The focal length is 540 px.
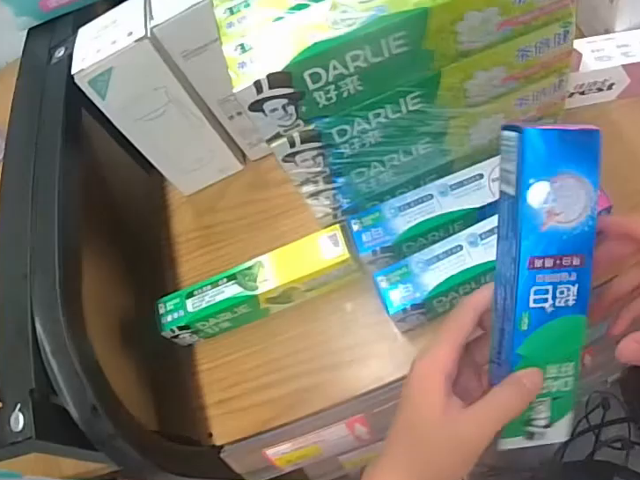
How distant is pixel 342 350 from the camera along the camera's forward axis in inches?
17.87

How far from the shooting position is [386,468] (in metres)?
0.32

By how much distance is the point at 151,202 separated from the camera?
68.8 centimetres

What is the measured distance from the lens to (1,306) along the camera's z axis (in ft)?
1.16

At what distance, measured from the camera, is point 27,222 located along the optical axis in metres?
0.38

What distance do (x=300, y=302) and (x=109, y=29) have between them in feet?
0.96

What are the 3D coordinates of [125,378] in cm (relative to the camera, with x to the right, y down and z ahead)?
(-20.4, 14.4, 52.4)

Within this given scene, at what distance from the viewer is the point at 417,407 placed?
30.7cm

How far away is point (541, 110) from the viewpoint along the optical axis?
16.66 inches

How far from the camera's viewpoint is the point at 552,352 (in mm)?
292

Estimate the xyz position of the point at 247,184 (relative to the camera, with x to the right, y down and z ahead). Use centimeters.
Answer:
(-7.7, -5.8, 57.1)

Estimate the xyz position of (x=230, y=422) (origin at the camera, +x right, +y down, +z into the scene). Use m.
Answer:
(-0.082, 0.162, 0.459)

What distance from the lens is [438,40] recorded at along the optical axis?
320 millimetres
